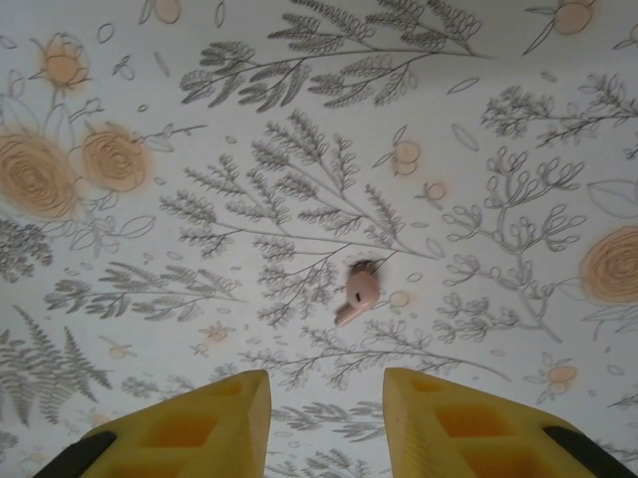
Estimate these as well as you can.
**what is distance of the surface at 483,175 to the camera
Answer in a sentence.**
In this image, the depth of the surface at 483,175 is roughly 151 millimetres.

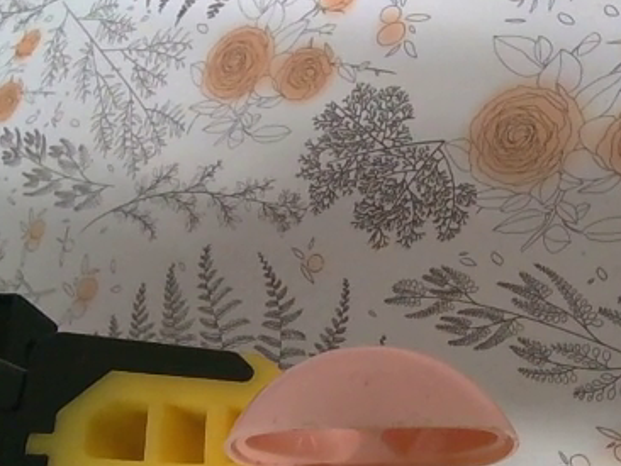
**what is distance of the surface at 518,353 to the camera
Answer in a sentence.**
In this image, the depth of the surface at 518,353 is roughly 210 millimetres.

